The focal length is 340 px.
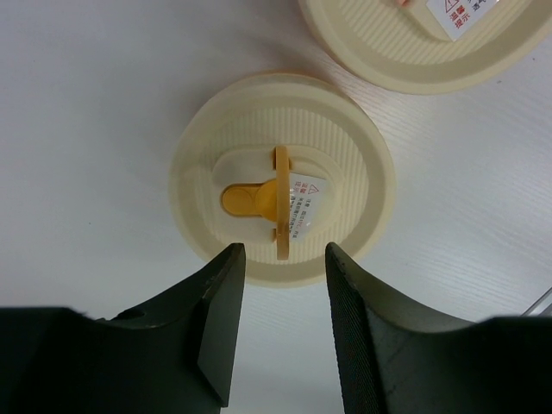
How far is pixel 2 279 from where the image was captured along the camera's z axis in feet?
0.918

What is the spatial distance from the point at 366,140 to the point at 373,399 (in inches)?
4.66

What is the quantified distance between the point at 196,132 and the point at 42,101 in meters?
0.125

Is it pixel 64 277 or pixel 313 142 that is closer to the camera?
pixel 313 142

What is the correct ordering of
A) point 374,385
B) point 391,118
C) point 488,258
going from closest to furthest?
point 374,385
point 391,118
point 488,258

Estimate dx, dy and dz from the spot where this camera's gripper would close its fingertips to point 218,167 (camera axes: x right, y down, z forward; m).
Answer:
(-0.032, -0.039, 0.018)

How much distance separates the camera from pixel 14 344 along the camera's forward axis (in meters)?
0.033

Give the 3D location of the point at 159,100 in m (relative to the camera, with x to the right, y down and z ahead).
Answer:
(-0.077, -0.068, 0.212)

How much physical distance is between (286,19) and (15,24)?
0.508ft

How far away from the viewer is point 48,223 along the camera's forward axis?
254 mm

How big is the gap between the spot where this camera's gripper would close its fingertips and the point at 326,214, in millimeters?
41

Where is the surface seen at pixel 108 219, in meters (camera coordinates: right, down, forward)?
(-0.130, 0.009, 0.252)

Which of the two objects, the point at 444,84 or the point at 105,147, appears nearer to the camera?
the point at 444,84

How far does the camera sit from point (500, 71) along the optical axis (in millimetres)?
144

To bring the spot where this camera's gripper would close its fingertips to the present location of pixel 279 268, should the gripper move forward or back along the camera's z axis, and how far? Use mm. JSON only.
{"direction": "forward", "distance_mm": 50}

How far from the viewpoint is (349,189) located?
0.174 m

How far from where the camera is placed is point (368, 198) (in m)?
0.177

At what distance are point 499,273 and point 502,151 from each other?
112mm

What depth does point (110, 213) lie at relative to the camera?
25.0 cm

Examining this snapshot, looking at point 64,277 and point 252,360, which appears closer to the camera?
point 64,277

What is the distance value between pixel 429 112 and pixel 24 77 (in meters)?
0.254

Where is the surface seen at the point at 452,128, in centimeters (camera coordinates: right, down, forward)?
(11.3, -5.2, 22.0)

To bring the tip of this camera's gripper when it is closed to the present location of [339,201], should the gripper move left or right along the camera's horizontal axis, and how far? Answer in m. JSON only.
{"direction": "right", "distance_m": 0.030}

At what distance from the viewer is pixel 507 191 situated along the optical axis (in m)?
0.243

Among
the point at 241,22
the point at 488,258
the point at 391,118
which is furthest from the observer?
the point at 488,258

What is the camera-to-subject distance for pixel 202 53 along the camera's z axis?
0.653ft

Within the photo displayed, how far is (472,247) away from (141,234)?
0.855ft
